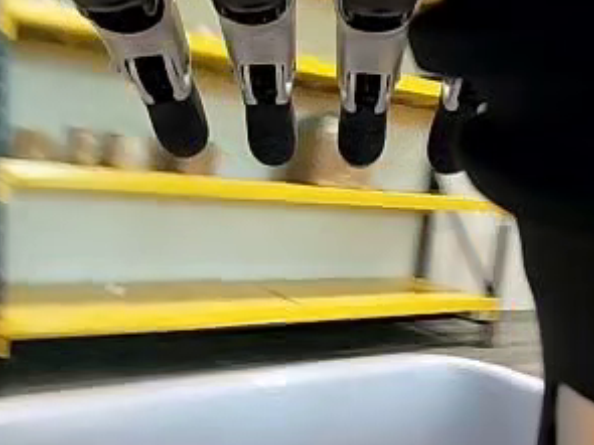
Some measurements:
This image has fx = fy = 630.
Query: What depth does the camera see the surface at column 520, row 186 at?
Result: Close to 2.5 in.
Query: How far away does the surface at column 355, row 79 sit from the point where this was shot?
Result: The depth is 6.9 in.
Query: Please tell me the depth of the surface at column 472, row 375 as seen from the camera.
Result: Around 13.7 in.
Query: The surface at column 498, row 117 and the surface at column 234, row 9: which is further from the camera?
Result: The surface at column 234, row 9 is further.
Query: How far off is the surface at column 586, row 294 from whoever took this picture?
Result: Looks like 2.4 in.
Query: From where this photo was taken, how far away is the surface at column 117, row 41?
Result: Its depth is about 5.9 in.
